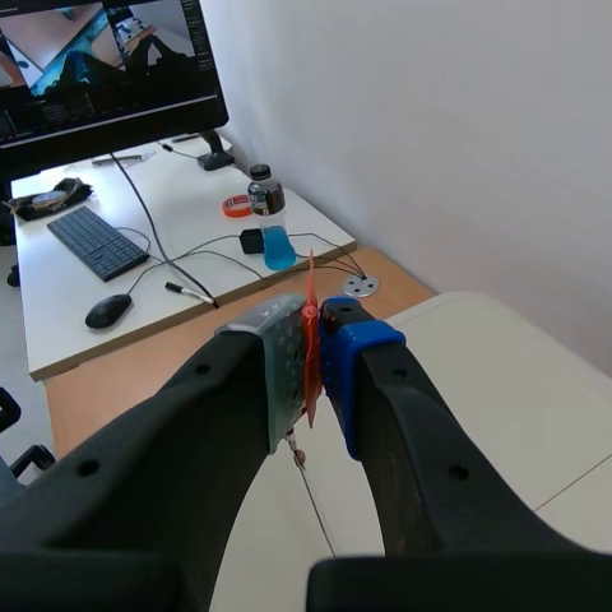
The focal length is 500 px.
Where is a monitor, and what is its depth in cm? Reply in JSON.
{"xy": [58, 82], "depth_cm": 113.5}
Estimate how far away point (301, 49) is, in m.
1.063
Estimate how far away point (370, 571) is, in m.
0.043
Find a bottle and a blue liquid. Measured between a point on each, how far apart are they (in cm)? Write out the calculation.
Bottle: at (268, 200), depth ≈ 98.1 cm
Blue liquid: at (278, 251), depth ≈ 107.6 cm
Difference in the image plane ≈ 9.1 cm
Depth difference = 107.6 - 98.1 = 9.5 cm
Straight-line distance = sqrt(difference in the image plane^2 + depth difference^2) = sqrt(9.1^2 + 9.5^2) = 13.2 cm
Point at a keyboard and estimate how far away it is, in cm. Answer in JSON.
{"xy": [103, 249], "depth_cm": 119.7}
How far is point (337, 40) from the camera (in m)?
0.934
